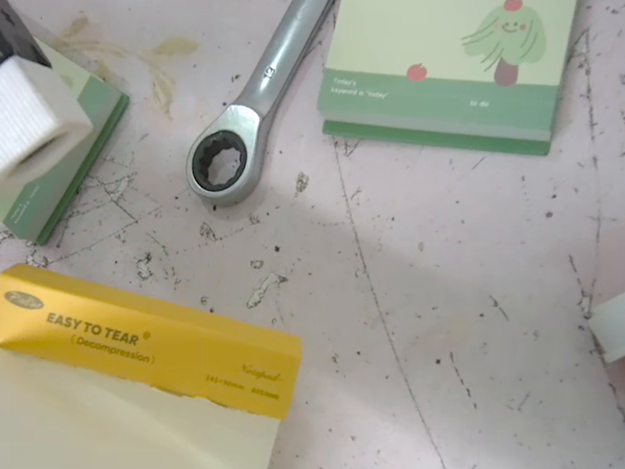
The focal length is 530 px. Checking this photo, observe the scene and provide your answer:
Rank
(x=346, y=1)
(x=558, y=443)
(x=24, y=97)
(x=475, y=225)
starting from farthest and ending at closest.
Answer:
(x=346, y=1) > (x=475, y=225) > (x=558, y=443) > (x=24, y=97)

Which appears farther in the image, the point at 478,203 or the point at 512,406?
the point at 478,203

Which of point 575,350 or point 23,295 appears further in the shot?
point 575,350

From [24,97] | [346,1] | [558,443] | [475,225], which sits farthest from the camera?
[346,1]

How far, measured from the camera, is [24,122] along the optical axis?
0.135 metres

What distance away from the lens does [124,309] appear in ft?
0.484

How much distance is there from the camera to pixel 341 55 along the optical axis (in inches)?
9.72

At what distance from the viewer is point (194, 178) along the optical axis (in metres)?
0.256

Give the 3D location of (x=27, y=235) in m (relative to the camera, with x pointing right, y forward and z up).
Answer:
(-0.157, 0.274, 0.000)

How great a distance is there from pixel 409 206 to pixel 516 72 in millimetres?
61

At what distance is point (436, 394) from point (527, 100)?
11.1cm

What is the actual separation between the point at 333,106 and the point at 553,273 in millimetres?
108

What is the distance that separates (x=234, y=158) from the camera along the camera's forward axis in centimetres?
26.6

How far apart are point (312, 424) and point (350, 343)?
0.036 meters

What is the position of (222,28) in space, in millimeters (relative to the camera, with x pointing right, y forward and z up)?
(-49, 288, 99)

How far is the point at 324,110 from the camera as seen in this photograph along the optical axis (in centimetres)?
24.3

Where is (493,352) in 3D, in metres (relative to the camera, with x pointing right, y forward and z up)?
(0.068, 0.214, -0.043)

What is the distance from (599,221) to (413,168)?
71 mm

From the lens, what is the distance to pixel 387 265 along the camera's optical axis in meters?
0.233

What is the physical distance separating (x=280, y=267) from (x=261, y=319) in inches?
0.94

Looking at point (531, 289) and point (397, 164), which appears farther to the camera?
point (397, 164)

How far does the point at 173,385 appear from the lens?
151 millimetres

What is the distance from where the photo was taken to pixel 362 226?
0.789ft
